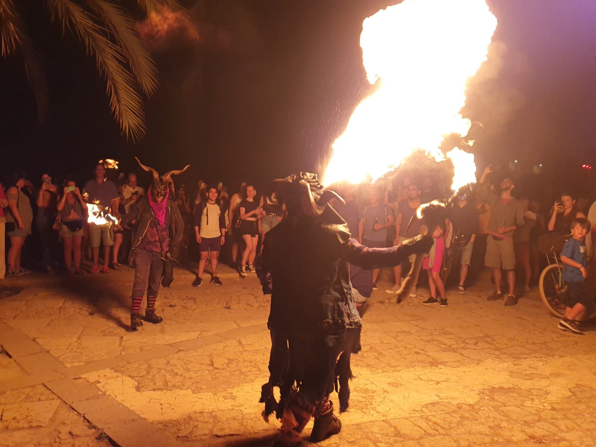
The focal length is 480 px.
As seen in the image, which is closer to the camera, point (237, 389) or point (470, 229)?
point (237, 389)

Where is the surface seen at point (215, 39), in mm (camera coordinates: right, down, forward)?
(-2136, -4738, 12414)

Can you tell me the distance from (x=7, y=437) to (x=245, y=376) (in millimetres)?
2112

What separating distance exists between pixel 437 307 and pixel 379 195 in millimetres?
2174

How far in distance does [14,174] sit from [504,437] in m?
8.93

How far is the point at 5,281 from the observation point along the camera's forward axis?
8570 mm

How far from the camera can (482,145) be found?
17000mm

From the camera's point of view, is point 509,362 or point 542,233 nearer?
point 509,362

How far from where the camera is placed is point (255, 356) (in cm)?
552

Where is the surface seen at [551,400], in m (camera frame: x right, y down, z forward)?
(2.38, 1.67, 4.53)

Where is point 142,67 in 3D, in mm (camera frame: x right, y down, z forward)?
(-2542, -2548, 7891)

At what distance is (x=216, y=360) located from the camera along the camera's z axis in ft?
17.6

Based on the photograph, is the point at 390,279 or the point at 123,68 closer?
the point at 123,68

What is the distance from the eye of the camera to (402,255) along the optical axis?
318 cm

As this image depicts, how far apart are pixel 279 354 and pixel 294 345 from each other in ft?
0.56

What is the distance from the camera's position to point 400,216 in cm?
885

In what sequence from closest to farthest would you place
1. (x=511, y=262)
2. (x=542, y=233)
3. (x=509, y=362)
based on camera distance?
(x=509, y=362)
(x=511, y=262)
(x=542, y=233)

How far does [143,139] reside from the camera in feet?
48.3

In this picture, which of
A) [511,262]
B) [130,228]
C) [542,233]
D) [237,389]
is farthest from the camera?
[542,233]

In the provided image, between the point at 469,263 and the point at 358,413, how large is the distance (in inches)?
251

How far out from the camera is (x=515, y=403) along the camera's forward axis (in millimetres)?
4453

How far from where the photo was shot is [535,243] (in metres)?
10.6

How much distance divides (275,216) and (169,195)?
3.89 m
